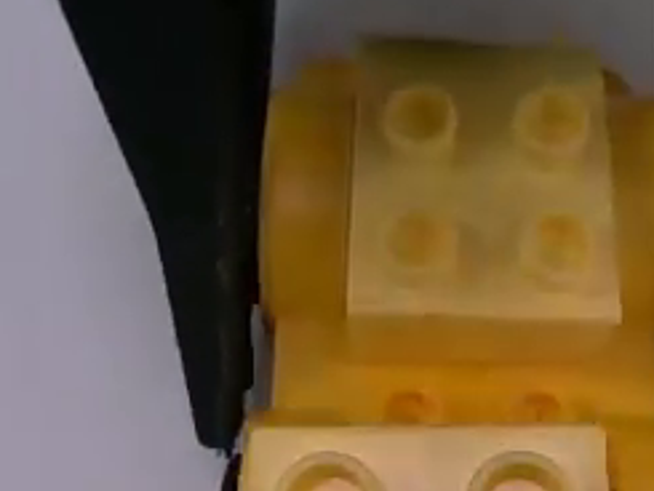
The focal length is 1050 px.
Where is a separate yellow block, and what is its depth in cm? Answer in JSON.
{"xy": [481, 206], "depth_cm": 12.7}
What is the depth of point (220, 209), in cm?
12.2
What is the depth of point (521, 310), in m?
0.123
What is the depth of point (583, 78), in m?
0.134
